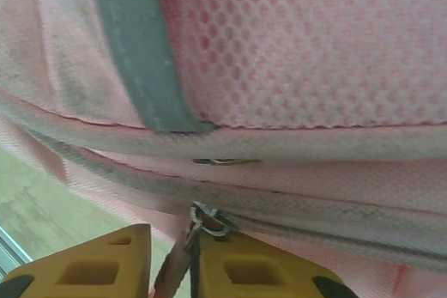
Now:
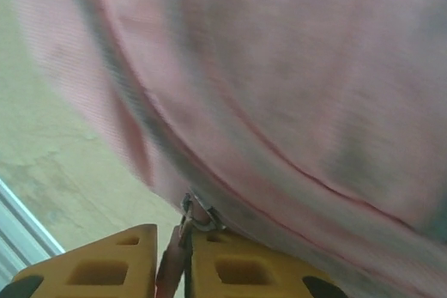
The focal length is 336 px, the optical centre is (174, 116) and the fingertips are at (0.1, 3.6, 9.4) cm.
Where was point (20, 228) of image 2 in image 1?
[13, 261]
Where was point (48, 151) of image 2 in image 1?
[23, 186]
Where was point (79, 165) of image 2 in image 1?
[47, 195]
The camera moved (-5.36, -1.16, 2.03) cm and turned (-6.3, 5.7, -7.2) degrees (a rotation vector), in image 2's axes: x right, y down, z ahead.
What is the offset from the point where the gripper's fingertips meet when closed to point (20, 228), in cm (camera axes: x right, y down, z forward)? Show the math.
Match in image 1: (13, 261)
Lens distortion: small
Without the rotation = (13, 261) rotated by (6.3, -5.7, 7.2) degrees = (-38, 202)
Parallax in x = -38 - 20 = -58 px
Pixels from centre = -38 - 174 = -212 px
Depth = (focal length · move right - pixels from centre · move ahead) / parallax = (336 · (-5.36) - (-212) · 2.03) / (-58) = (-1800.96 - (-430.36)) / (-58) = -1370.6 / (-58) = 23.6 cm
Right of the camera = (x - centre x) · depth / focal length = (20 - 174) · 23.6 / 336 = -10.8 cm
Down from the camera = (y - centre y) · depth / focal length = (228 - 116) · 23.6 / 336 = 7.9 cm
Offset = (right, down, depth) - fingertips = (-10.8, 7.9, 23.6) - (0.1, 3.6, 9.4) = (-10.9, 4.3, 14.2) cm
Between the fingers? no
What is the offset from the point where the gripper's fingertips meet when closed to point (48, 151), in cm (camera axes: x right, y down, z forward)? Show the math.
Match in image 1: (23, 186)
Lens distortion: small
Without the rotation = (23, 186) rotated by (6.3, -5.7, 7.2) degrees = (-22, 129)
Parallax in x = -22 - 48 = -70 px
Pixels from centre = -22 - 174 = -196 px
Depth = (focal length · move right - pixels from centre · move ahead) / parallax = (336 · (-5.36) - (-196) · 2.03) / (-70) = (-1800.96 - (-397.88)) / (-70) = -1403.08 / (-70) = 20.0 cm
Right of the camera = (x - centre x) · depth / focal length = (48 - 174) · 20.0 / 336 = -7.5 cm
Down from the camera = (y - centre y) · depth / focal length = (151 - 116) · 20.0 / 336 = 2.1 cm
Offset = (right, down, depth) - fingertips = (-7.5, 2.1, 20.0) - (0.1, 3.6, 9.4) = (-7.6, -1.5, 10.6) cm
Between the fingers? no
